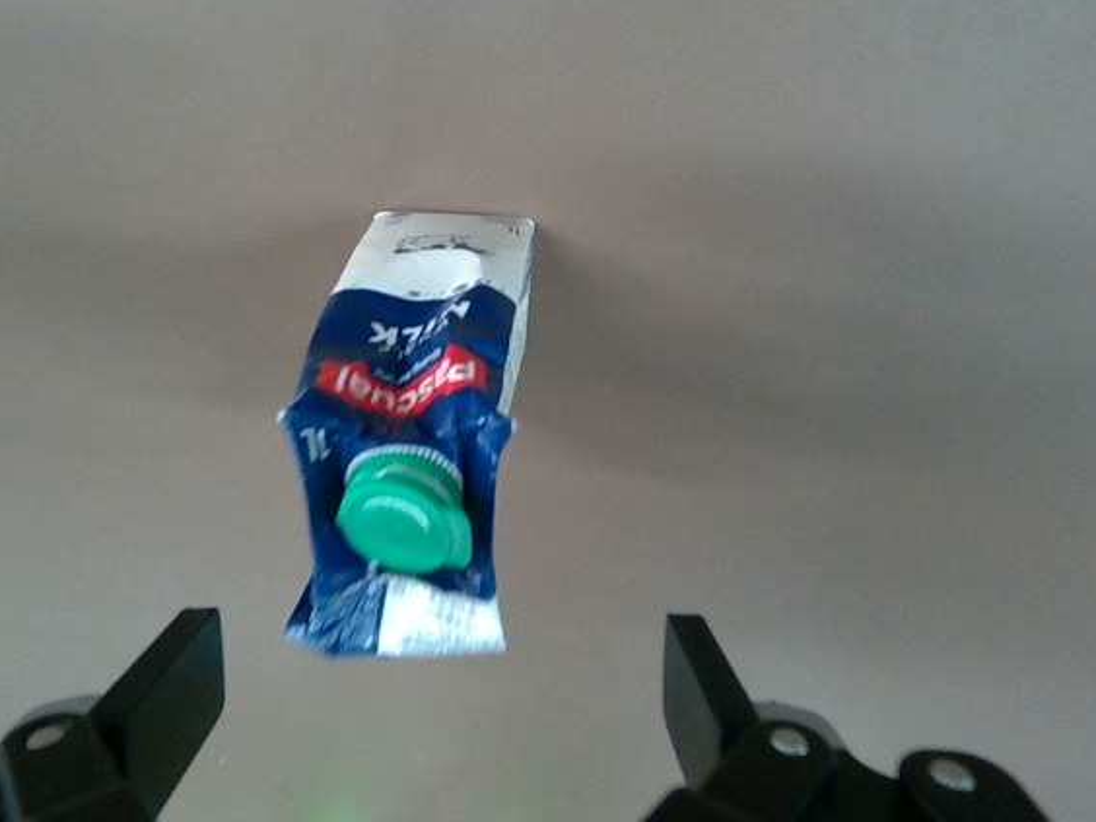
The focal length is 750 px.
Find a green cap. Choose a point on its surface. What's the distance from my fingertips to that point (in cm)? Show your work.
Where the fingertips would meet: at (451, 632), depth ≈ 16.4 cm
Green cap: at (403, 519), depth ≈ 19.0 cm
Ahead = object depth - fingertip depth = 19.0 - 16.4 = 2.6 cm
Right of the fingertips ≈ -1.4 cm
Down from the fingertips ≈ -1.9 cm
Straight-line distance = √(ahead² + right² + down²) = √(2.6² + (-1.4)² + (-1.9)²) = 3.5 cm
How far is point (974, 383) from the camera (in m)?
0.379
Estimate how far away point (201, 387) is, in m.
0.402
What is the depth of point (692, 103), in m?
0.327
